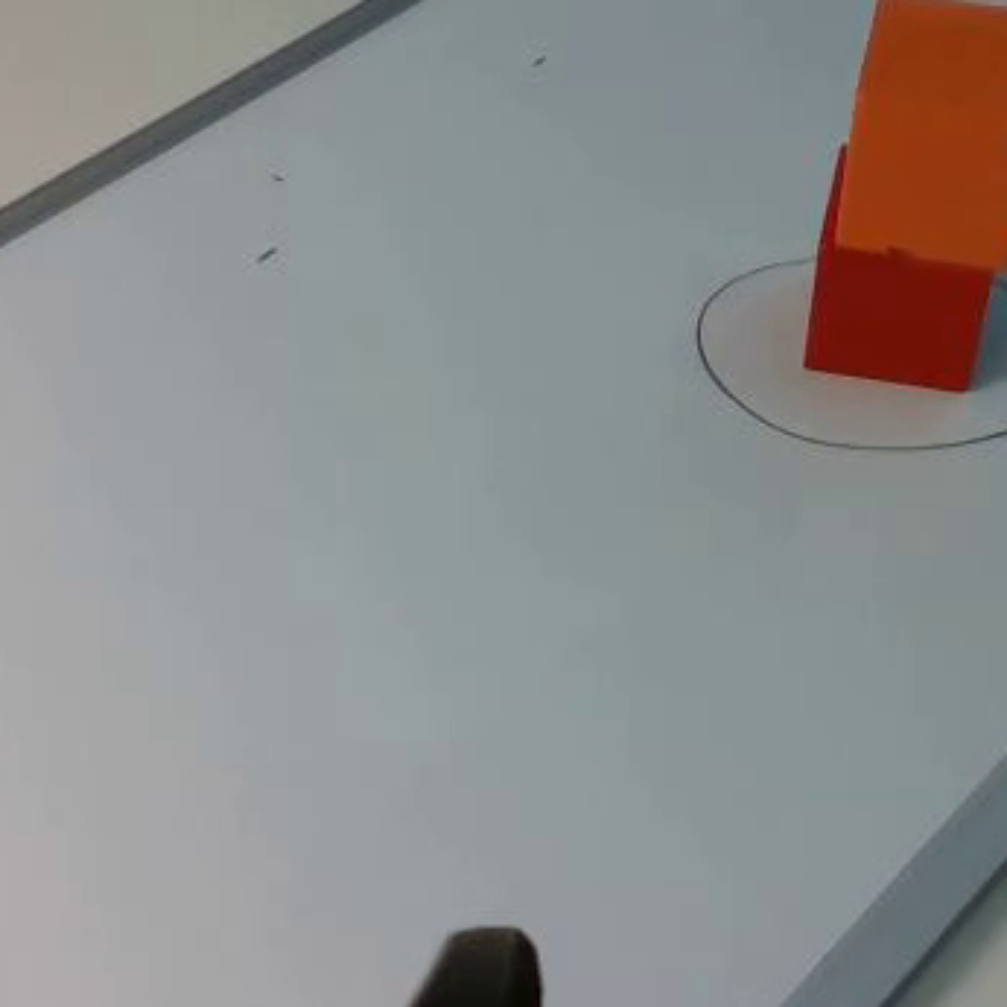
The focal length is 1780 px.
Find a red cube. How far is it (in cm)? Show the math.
Position in the image: (894, 316)
Endpoints: (819, 257), (992, 289)
Span in the image = √((992 - 819)² + (289 - 257)²) = 176 px
Actual span ≈ 4.9 cm
Distance from the camera = focal length × actual span / span in the image = 1780 × 4.9 / 176 = 49.6 cm
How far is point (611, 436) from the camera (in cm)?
52.8
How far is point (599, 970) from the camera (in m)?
0.416
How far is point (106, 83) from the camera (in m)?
0.667
